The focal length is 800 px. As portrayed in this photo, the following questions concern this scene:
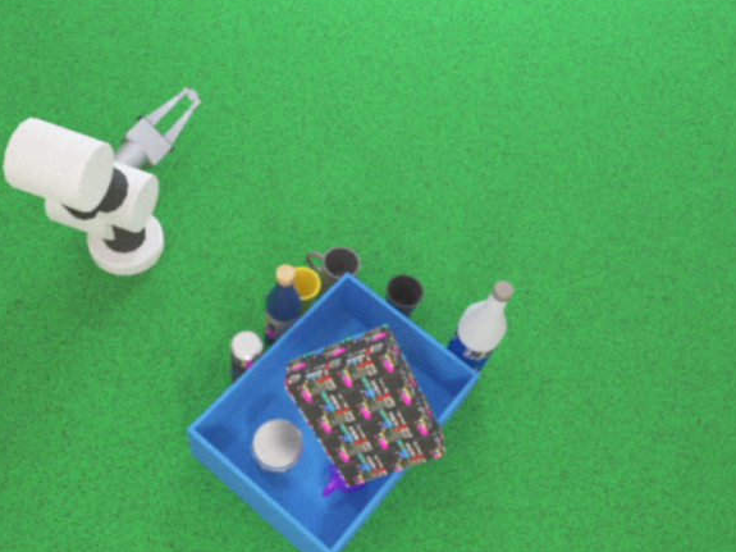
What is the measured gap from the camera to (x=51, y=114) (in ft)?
5.518

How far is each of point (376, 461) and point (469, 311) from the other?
11.61 inches

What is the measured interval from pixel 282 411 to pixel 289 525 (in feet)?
0.786

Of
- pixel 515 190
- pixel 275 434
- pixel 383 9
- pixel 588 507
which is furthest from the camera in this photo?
pixel 383 9

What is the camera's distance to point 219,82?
179.1cm

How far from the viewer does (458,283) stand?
5.276 ft

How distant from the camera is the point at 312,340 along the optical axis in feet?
4.908

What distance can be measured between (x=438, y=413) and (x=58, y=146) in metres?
0.786

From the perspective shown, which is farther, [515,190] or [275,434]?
[515,190]

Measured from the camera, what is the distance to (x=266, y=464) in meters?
1.293

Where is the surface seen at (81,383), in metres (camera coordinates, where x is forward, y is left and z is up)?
(1.394, 0.503, -0.189)

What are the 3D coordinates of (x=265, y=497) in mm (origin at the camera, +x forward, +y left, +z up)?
(1219, 157, -340)

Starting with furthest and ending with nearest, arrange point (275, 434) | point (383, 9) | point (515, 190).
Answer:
point (383, 9) → point (515, 190) → point (275, 434)

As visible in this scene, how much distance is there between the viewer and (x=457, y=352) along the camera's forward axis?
55.26 inches

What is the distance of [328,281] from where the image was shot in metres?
1.499

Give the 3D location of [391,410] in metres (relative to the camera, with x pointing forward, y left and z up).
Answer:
(1.199, -0.035, -0.203)

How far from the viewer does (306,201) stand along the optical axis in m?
1.659

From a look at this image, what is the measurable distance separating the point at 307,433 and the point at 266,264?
356 millimetres

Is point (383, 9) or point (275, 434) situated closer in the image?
point (275, 434)

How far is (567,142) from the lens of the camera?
184.5cm

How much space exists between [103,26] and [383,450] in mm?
1206

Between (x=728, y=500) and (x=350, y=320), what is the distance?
2.521 ft
